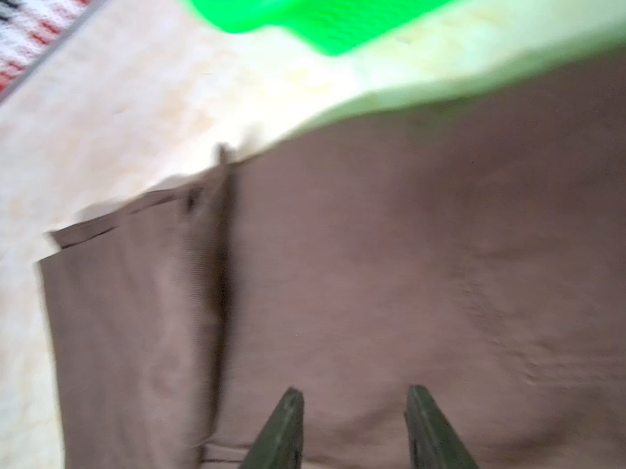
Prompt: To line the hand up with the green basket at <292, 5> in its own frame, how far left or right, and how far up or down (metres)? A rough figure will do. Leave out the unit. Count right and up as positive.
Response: -0.03, 0.12

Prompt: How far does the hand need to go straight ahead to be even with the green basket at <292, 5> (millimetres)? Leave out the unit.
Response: 111

